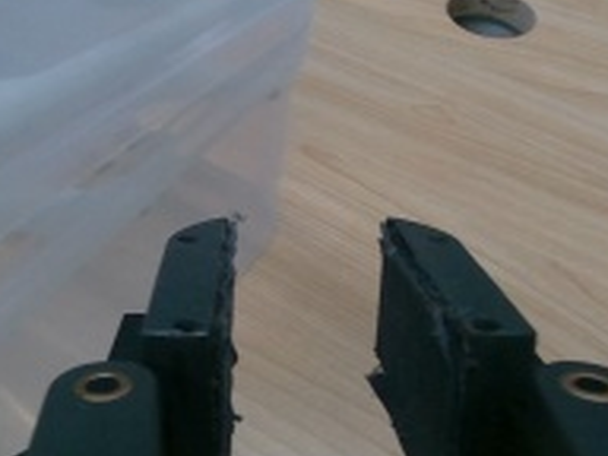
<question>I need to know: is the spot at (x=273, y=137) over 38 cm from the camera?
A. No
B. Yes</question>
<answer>A</answer>
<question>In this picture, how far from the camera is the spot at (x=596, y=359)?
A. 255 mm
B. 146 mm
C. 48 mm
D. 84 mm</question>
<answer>A</answer>
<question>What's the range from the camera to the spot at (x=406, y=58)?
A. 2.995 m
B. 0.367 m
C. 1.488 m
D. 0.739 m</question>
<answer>B</answer>
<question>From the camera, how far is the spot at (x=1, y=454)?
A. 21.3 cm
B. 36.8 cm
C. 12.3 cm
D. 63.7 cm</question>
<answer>A</answer>
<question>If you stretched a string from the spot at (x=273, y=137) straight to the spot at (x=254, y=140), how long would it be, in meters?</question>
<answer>0.012 m</answer>
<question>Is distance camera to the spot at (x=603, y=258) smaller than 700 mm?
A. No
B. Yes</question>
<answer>B</answer>
